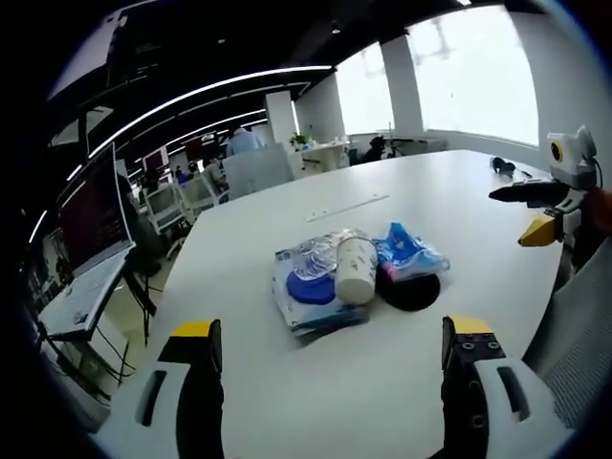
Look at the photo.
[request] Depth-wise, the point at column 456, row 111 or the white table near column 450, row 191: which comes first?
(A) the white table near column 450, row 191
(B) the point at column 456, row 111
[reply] (A) the white table near column 450, row 191
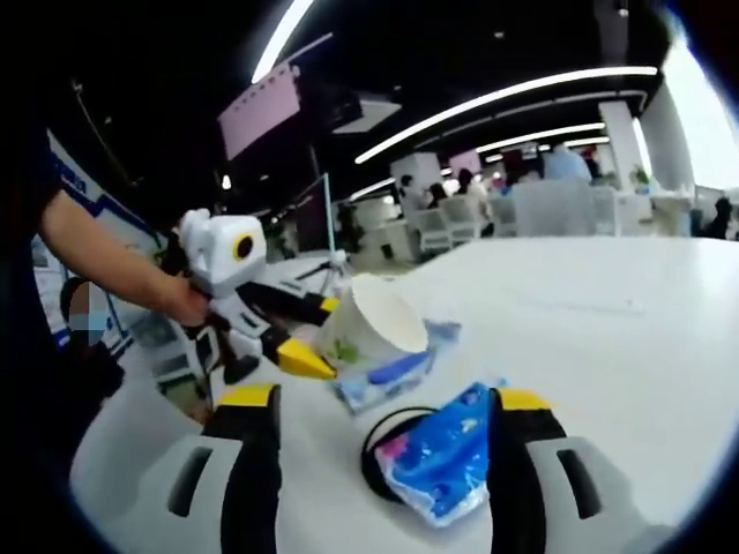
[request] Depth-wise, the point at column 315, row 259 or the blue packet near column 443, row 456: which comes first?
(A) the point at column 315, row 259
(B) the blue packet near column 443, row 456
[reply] (B) the blue packet near column 443, row 456
